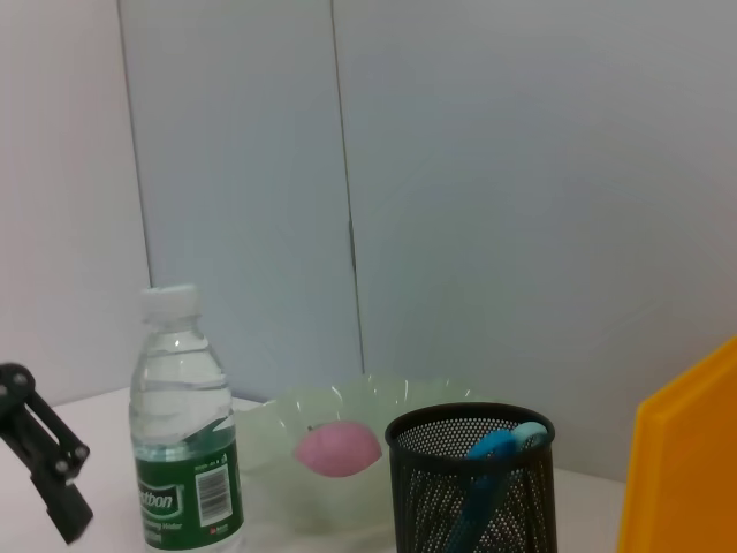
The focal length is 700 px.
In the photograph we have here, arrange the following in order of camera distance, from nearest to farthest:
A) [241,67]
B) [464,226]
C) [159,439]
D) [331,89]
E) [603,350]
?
1. [159,439]
2. [603,350]
3. [464,226]
4. [331,89]
5. [241,67]

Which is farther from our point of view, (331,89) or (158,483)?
(331,89)

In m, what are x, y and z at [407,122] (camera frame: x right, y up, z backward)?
(0.026, 0.133, -0.598)

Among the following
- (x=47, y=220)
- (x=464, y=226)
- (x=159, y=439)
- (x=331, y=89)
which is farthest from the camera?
(x=47, y=220)

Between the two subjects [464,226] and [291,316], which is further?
[291,316]

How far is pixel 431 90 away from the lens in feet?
1.89

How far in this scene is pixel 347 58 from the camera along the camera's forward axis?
0.63 metres

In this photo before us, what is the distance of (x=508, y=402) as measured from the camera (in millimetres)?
570

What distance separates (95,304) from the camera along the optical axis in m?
0.88

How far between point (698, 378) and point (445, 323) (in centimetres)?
26.8

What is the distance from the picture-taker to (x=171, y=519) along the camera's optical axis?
1.324 ft

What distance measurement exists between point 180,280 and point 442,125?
0.45 metres

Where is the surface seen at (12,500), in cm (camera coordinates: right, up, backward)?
(-29.9, -18.3, -57.7)

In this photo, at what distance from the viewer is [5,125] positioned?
790 millimetres

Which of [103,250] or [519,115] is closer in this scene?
[519,115]

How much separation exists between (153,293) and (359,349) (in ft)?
1.00

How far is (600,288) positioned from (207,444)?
0.954ft

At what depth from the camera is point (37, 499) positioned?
0.57m

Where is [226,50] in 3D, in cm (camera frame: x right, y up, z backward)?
(-15.9, 24.2, -74.5)

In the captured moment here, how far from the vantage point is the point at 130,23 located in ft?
2.82

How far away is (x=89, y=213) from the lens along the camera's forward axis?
865 millimetres

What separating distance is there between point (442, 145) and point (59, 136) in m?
0.50

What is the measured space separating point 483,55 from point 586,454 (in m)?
0.31
